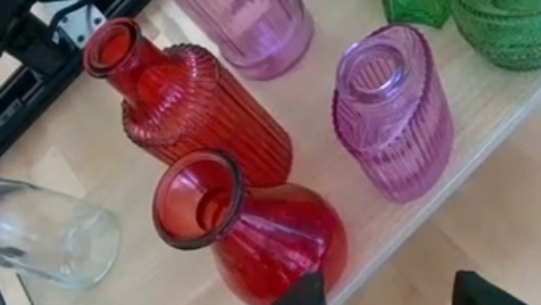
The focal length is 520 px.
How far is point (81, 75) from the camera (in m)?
0.650
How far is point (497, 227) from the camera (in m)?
0.408
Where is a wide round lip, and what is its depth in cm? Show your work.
Location: (195, 243)
Opposite edges: (160, 236), (234, 162)
Apparent size = √((234 - 160)² + (236 - 162)²) = 105 px
Actual size ≈ 4.2 cm
Distance from the camera = focal length × actual size / apparent size = 520 × 4.2 / 105 = 20.8 cm
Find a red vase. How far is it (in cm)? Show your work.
Location: (273, 231)
Opposite edges: (220, 269), (283, 185)
Apparent size = √((283 - 220)² + (269 - 185)²) = 105 px
Actual size ≈ 5.0 cm
Distance from the camera = focal length × actual size / apparent size = 520 × 5.0 / 105 = 24.8 cm
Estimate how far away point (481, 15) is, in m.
0.243
